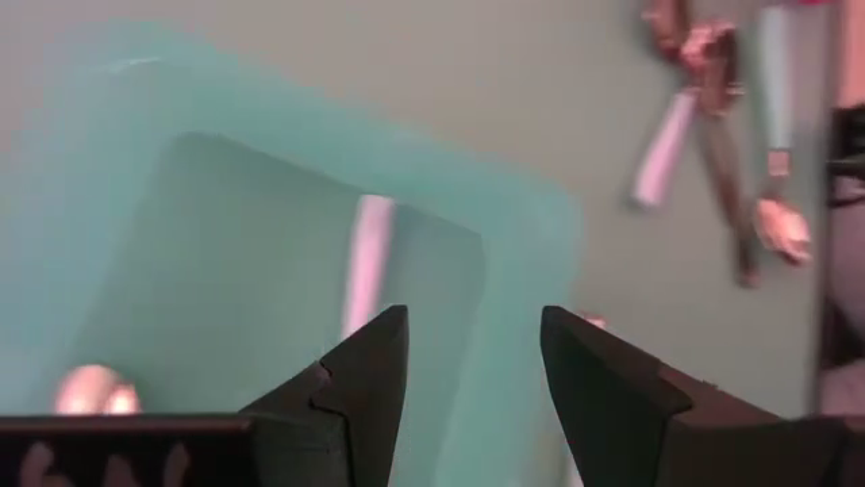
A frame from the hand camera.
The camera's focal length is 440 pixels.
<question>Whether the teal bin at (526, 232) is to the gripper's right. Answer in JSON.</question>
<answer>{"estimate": true}</answer>
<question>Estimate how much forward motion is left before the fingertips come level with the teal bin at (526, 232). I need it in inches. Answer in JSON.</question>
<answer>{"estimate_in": 5.4}</answer>
